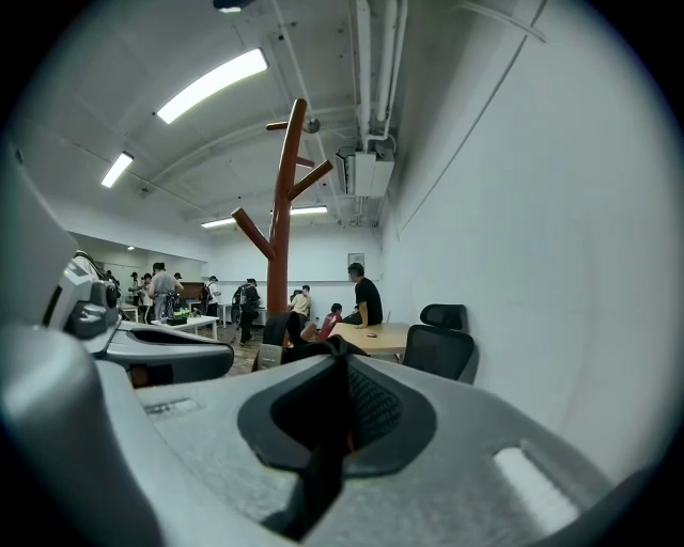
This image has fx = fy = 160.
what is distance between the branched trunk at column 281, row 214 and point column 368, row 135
roughly 1.79 metres
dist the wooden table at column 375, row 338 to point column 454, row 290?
They're about 0.89 metres apart.
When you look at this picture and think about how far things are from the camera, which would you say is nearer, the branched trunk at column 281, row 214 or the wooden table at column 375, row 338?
The nearer one is the branched trunk.
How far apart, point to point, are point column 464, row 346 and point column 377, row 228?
approx 4.06 metres
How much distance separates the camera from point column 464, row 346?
About 0.71 metres.
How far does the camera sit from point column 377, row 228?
4.39 metres or so.
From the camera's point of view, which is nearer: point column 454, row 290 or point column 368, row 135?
Pretty sure it's point column 454, row 290.
